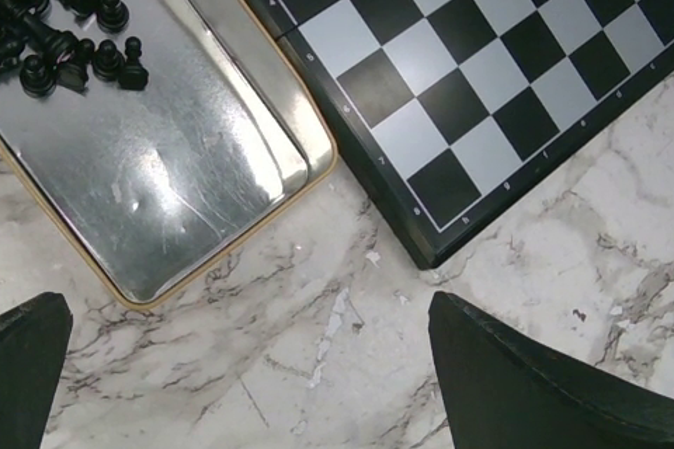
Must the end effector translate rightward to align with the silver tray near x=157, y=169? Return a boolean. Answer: False
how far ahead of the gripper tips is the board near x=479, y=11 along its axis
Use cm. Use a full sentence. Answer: Projected onto the approach axis, the distance from the fingertips to the board near x=479, y=11 comes to 22.3 cm.
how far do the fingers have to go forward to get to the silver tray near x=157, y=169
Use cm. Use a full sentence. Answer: The silver tray near x=157, y=169 lies ahead of the gripper tips, along the gripper axis, by 13.3 cm.
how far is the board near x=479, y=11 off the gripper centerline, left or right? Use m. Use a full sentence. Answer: For the fingers to line up with the board near x=479, y=11, the hand should shift 0.120 m to the right.
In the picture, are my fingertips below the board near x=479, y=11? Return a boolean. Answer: True.
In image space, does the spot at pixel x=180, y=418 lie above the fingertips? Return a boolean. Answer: False.
